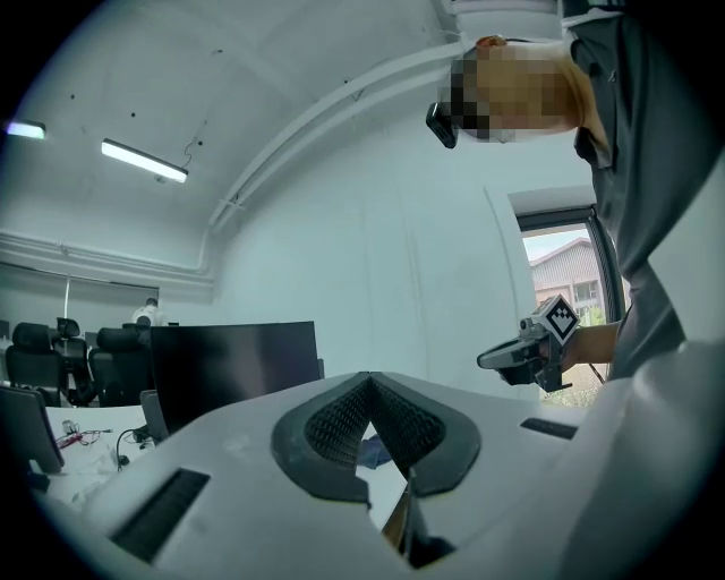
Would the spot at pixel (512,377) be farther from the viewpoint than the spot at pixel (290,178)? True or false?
False.
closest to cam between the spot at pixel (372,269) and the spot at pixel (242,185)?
The spot at pixel (372,269) is closer to the camera.
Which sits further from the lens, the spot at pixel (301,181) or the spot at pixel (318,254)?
Probably the spot at pixel (301,181).
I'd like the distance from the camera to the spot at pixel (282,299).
The depth is 5.0 feet.
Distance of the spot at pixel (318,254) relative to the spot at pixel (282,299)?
Roughly 1.9 feet.
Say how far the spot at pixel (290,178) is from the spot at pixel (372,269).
roughly 5.7 feet
